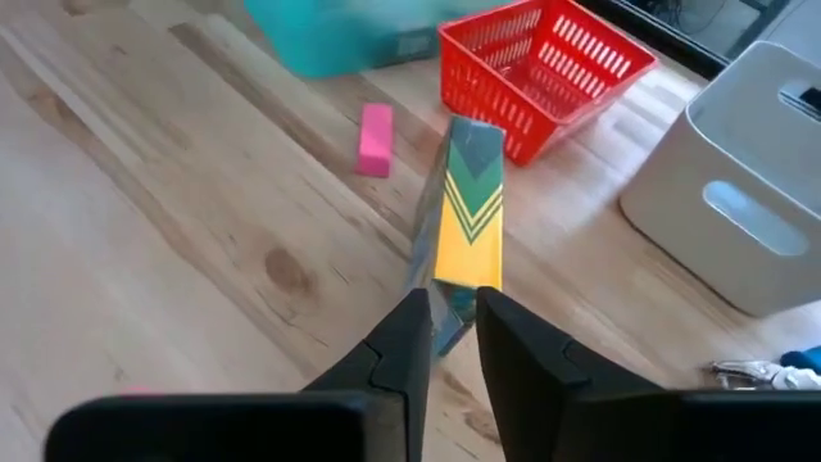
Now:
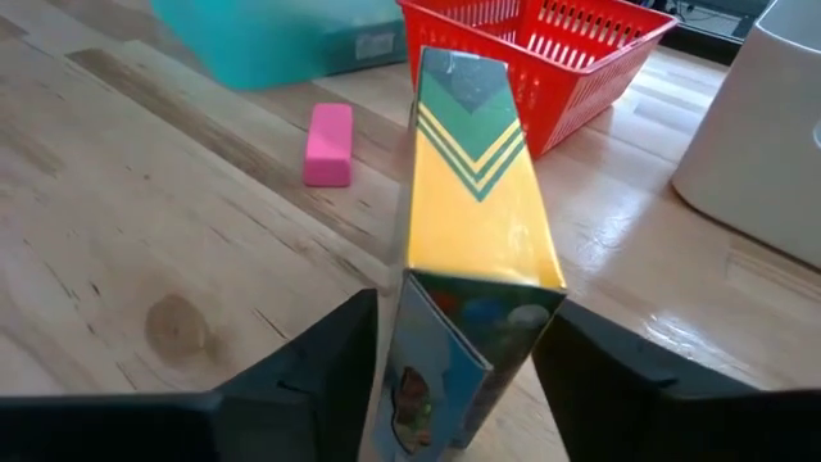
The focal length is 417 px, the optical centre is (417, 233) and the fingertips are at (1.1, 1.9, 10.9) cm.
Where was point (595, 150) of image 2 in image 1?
[570, 160]
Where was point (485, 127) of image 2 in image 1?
[481, 192]
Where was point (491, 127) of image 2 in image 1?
[484, 192]
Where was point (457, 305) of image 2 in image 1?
[451, 294]
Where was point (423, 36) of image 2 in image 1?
[454, 76]
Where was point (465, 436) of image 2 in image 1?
[445, 351]
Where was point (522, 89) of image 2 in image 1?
[520, 121]
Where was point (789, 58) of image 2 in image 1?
[697, 144]
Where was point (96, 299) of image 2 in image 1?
[234, 246]
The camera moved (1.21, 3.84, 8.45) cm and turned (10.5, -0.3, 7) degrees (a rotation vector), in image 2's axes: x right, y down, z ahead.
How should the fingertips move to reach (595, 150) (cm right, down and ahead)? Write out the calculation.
Same point in image 1: (570, 160)
Lens distortion: small
With the camera's turn undone = (570, 160) rotated by (-10.5, 0.3, -7) degrees = (564, 219)
Parallax in y = 219 - 150 = 69 px
Pixels from centre = 219 - 233 = -14 px
Depth = (focal length * move down - pixels from centre * move ahead) / parallax = (417 * 3.84 - (-14) * 8.45) / 69 = (1601.28 - (-118.3)) / 69 = 1719.58 / 69 = 24.9 cm
Right of the camera = (x - centre x) * depth / focal length = (595 - 417) * 24.9 / 417 = 10.6 cm
Down from the camera = (y - centre y) * depth / focal length = (150 - 233) * 24.9 / 417 = -5.0 cm
Offset = (right, down, depth) - fingertips = (10.6, -5.0, 24.9) - (1.1, 1.9, 10.9) = (9.5, -6.9, 14.0) cm
Is that point where the fingertips would close? no
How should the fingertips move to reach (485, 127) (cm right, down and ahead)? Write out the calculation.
Same point in image 1: (481, 192)
Lens distortion: small
With the camera's turn undone = (481, 192) rotated by (-10.5, 0.3, -7) degrees = (482, 261)
Parallax in y = 261 - 127 = 134 px
Pixels from centre = 261 - 233 = 28 px
Depth = (focal length * move down - pixels from centre * move ahead) / parallax = (417 * 3.84 - 28 * 8.45) / 134 = (1601.28 - 236.6) / 134 = 1364.68 / 134 = 10.2 cm
Right of the camera = (x - centre x) * depth / focal length = (485 - 417) * 10.2 / 417 = 1.7 cm
Down from the camera = (y - centre y) * depth / focal length = (127 - 233) * 10.2 / 417 = -2.6 cm
Offset = (right, down, depth) - fingertips = (1.7, -2.6, 10.2) - (1.1, 1.9, 10.9) = (0.6, -4.5, -0.7) cm
Is that point where the fingertips would close? no
